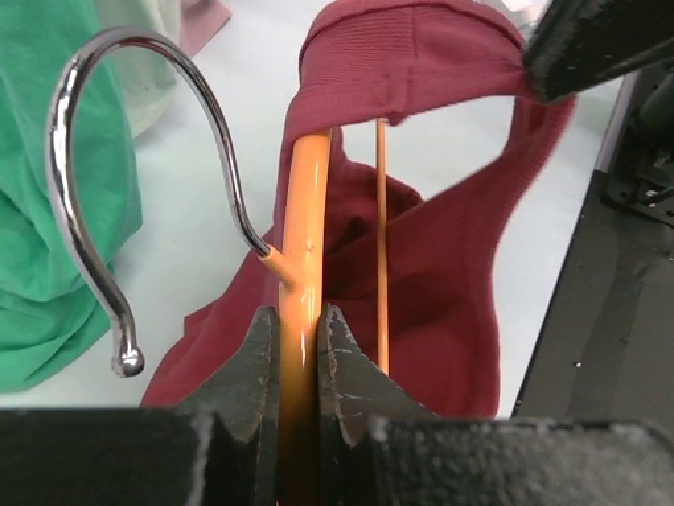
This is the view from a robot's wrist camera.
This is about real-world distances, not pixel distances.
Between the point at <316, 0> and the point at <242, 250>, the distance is 31.1cm.
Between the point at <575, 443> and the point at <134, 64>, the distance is 43.5cm.
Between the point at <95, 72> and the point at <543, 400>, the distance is 36.6cm.
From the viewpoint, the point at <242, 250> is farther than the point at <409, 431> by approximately 38.7cm.
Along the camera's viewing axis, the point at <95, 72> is 26.7cm out.
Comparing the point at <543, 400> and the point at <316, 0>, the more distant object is the point at <316, 0>.
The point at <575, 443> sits 3.4cm from the camera.
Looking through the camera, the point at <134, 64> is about 39.8cm away.
